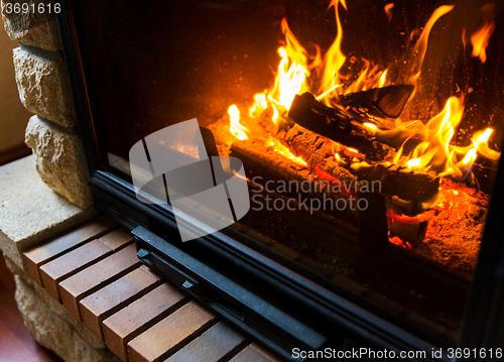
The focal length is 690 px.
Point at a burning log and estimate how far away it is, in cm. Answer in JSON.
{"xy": [323, 185], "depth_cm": 93.9}
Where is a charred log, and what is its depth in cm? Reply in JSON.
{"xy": [337, 126], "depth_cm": 100.6}
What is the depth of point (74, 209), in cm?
121.4
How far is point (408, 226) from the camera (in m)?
0.911
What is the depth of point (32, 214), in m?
1.205
